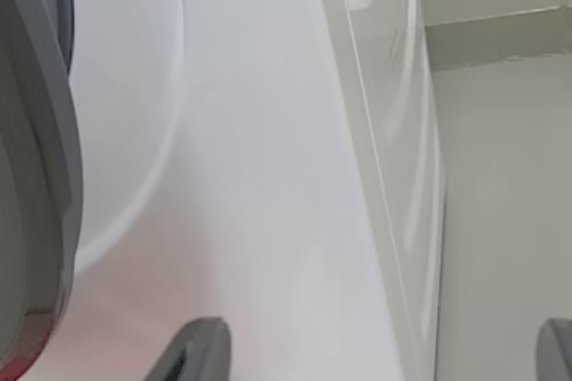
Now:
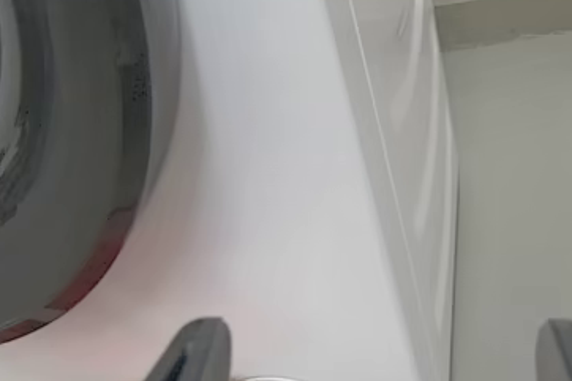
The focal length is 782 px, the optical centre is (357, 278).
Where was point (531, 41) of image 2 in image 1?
[518, 63]
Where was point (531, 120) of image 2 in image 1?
[517, 140]
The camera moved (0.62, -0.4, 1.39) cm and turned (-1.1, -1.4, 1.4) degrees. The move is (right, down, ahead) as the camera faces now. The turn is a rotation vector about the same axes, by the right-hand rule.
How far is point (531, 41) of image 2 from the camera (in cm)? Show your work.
Same point in image 1: (518, 63)
Lens distortion: small
Without the rotation = (518, 63) rotated by (1.1, 1.4, -1.4) degrees = (533, 41)
Shift in x = 533 − 531 = 2 px, too small to triangulate
Estimated depth ≈ 124.6 cm
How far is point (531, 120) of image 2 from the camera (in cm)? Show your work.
Same point in image 1: (517, 140)
Lens distortion: small
Without the rotation = (517, 140) rotated by (1.1, 1.4, -1.4) degrees = (534, 120)
Shift in x = 534 − 531 = 3 px, too small to triangulate
Estimated depth ≈ 104.1 cm
